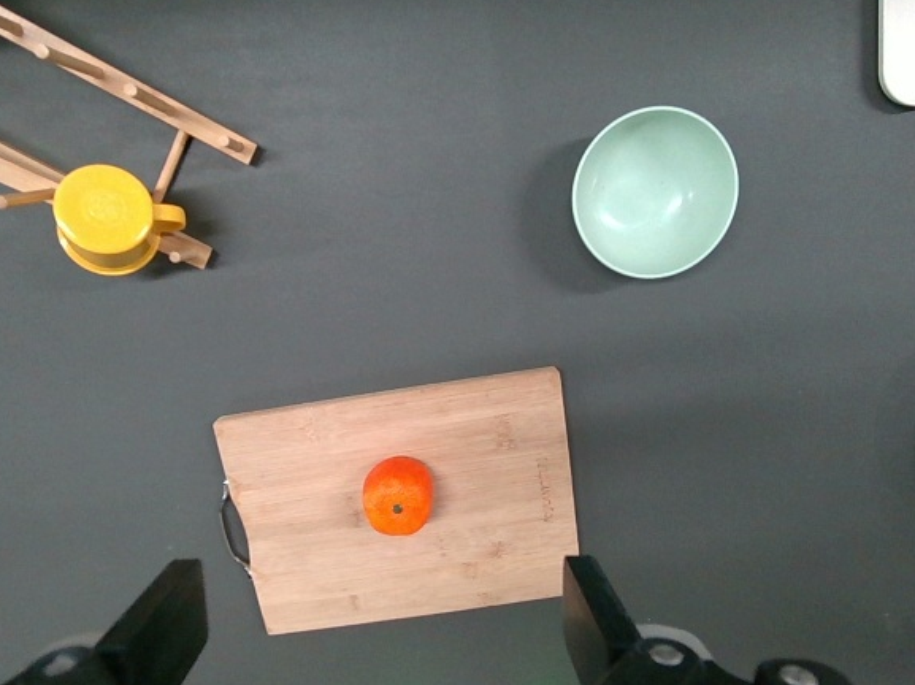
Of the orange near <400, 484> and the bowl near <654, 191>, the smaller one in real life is the orange.
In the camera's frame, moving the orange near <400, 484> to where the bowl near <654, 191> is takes 222 mm to the right, 258 mm up and 8 mm back.
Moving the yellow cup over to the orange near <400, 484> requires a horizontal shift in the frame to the right.
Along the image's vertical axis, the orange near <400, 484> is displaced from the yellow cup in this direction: down.
